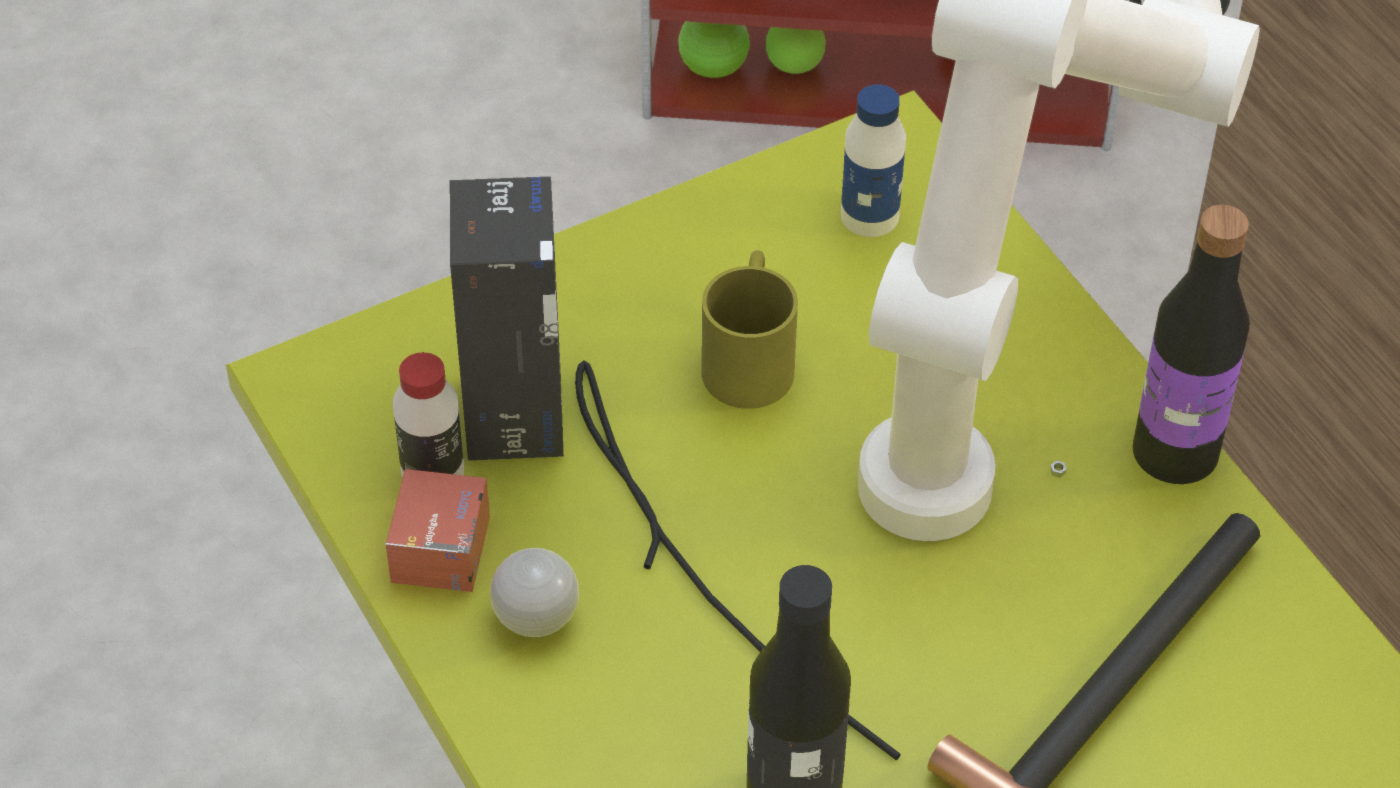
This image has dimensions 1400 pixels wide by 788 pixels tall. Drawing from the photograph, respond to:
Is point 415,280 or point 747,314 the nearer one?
point 747,314

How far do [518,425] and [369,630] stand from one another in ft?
3.175

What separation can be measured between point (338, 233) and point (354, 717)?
650mm

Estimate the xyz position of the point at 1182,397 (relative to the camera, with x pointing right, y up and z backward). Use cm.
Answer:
(32.0, -0.2, -189.4)

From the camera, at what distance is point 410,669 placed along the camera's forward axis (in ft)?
6.109

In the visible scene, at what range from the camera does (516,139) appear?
10.856ft

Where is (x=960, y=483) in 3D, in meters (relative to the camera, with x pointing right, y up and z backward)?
(0.175, -0.060, -1.918)

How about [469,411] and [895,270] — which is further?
[469,411]

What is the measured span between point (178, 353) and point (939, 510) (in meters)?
1.401

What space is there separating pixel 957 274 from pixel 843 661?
0.851 feet

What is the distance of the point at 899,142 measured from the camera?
204.8 centimetres

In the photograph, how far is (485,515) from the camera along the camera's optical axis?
192.0 cm

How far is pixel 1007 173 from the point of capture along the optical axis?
68.81 inches

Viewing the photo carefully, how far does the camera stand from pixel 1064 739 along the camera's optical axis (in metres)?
1.801

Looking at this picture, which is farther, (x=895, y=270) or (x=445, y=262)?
(x=445, y=262)

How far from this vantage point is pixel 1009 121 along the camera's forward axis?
5.669ft

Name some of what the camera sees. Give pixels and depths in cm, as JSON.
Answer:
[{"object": "bottle", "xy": [873, 164], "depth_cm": 205.1}]

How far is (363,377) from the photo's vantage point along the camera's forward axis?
2.020m
